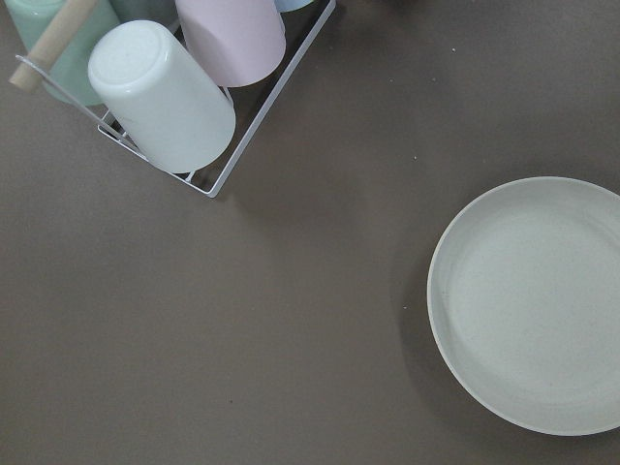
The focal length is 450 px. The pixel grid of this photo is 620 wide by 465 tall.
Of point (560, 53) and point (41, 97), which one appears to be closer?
point (560, 53)

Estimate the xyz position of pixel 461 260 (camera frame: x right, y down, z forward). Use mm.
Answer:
(128, 21, 381)

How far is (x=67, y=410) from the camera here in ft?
1.29

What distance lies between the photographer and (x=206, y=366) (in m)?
0.39

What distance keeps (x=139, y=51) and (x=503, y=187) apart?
28.6 centimetres

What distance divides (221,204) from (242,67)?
134 millimetres

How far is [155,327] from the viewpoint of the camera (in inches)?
15.74

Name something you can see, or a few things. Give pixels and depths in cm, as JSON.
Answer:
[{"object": "cup rack", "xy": [258, 120], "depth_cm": 41.7}]

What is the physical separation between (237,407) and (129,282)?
148mm

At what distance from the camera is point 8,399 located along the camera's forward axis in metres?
0.40

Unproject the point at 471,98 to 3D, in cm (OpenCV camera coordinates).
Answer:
(14.6, -12.4, 40.8)

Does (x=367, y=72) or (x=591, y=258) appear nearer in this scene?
(x=591, y=258)

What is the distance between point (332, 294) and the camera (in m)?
0.39

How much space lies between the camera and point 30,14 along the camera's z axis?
0.937 ft

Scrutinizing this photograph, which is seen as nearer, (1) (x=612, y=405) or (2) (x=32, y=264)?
(1) (x=612, y=405)

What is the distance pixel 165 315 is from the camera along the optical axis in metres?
0.40

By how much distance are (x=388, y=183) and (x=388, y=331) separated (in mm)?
130

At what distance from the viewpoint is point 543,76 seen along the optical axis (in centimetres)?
40.5
